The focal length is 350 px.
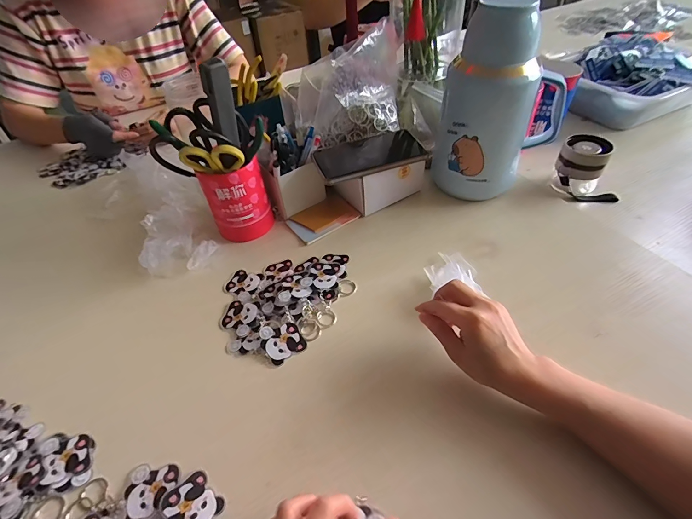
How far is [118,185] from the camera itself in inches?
26.24

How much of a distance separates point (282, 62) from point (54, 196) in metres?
0.499

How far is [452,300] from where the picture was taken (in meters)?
0.363

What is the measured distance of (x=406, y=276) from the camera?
0.486 metres

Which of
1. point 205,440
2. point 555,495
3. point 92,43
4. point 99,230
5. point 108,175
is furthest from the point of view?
point 92,43

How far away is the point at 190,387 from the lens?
39.9 centimetres

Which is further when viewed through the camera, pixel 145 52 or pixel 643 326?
pixel 145 52

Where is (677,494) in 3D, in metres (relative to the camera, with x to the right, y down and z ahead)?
(0.254, 0.180, 0.272)

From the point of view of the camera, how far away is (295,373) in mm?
398

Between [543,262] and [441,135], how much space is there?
0.244 m

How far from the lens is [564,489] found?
0.305 meters

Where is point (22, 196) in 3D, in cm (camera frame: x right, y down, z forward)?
(-61.1, -11.9, 67.0)

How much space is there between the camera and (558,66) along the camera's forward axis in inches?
23.98

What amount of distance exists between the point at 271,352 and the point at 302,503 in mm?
176

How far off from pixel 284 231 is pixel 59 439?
360 mm

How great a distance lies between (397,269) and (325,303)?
11.5 centimetres

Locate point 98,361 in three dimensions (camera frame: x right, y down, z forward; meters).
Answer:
(-0.304, 0.125, 0.436)

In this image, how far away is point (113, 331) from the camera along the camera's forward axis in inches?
18.41

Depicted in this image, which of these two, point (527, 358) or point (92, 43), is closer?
point (527, 358)

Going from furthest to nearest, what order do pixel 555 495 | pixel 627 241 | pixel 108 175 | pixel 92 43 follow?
pixel 92 43
pixel 108 175
pixel 627 241
pixel 555 495

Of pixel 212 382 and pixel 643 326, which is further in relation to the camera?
pixel 643 326

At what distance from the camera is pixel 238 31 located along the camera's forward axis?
2.422 m

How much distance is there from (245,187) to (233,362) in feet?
0.769
